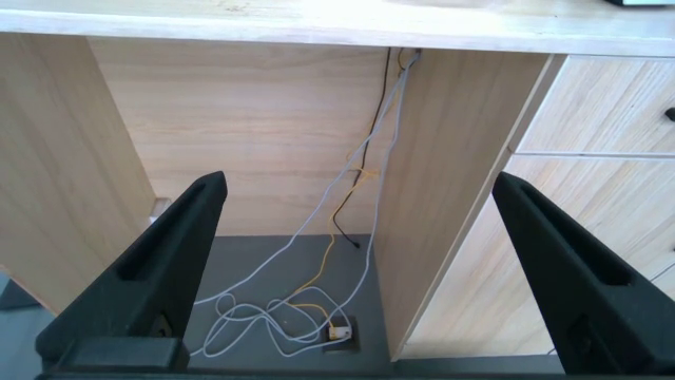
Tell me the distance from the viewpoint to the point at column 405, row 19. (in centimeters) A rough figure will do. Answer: 33 centimeters.
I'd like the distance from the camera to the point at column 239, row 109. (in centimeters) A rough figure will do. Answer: 99 centimeters.
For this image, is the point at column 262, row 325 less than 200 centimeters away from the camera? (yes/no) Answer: Yes.
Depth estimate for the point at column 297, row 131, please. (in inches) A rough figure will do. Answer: 41 inches.
